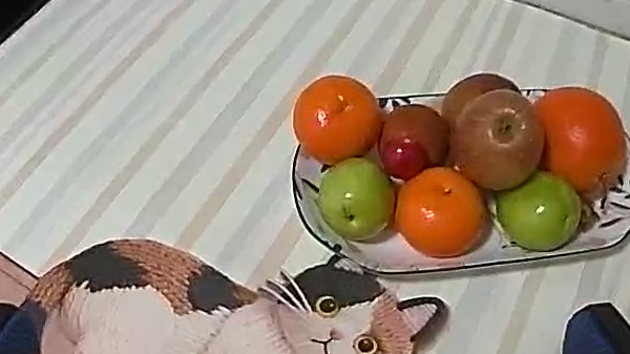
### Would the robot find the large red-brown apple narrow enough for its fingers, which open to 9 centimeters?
yes

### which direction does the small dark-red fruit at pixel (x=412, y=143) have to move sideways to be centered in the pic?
left

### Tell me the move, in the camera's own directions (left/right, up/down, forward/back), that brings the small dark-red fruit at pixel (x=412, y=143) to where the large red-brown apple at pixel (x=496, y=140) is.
right: 4.6 centimeters / up: 0.3 centimeters / back: 4.6 centimeters

